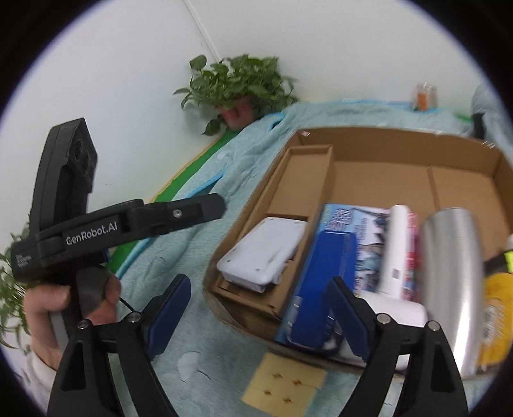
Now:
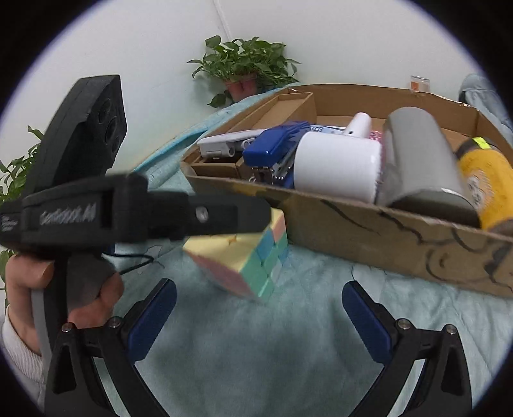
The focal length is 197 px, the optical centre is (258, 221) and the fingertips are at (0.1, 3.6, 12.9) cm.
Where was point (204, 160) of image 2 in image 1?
[228, 284]
